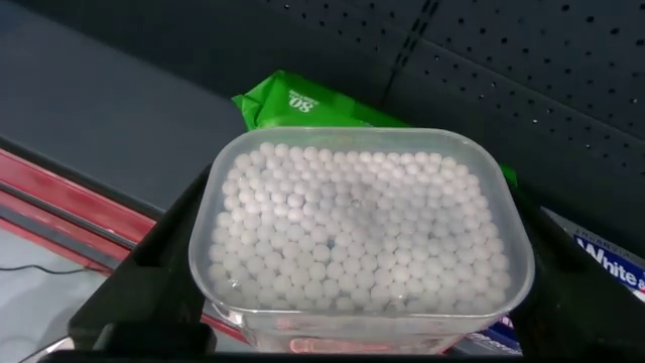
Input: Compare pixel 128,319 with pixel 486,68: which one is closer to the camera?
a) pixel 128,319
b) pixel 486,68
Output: a
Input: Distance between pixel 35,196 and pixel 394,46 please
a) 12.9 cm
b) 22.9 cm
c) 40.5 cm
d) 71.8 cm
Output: c
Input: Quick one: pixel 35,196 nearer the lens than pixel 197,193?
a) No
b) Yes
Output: a
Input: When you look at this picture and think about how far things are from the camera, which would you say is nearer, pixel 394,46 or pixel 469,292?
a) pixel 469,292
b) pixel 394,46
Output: a
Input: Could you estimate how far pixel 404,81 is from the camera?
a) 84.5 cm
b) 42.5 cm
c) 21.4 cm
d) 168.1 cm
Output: b
